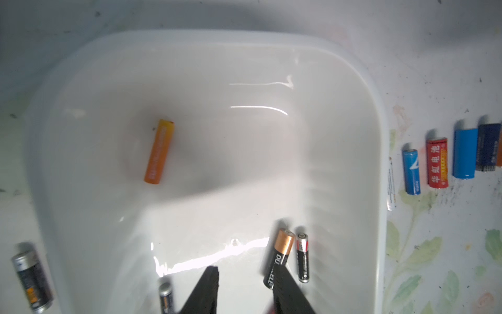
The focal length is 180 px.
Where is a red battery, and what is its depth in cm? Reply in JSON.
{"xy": [436, 145], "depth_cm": 17.2}
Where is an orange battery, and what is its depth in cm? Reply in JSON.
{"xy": [166, 125], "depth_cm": 12.5}
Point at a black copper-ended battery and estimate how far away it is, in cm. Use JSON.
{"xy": [285, 241], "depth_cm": 15.3}
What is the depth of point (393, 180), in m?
0.176
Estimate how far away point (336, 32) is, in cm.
14.4
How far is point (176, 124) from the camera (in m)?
0.128
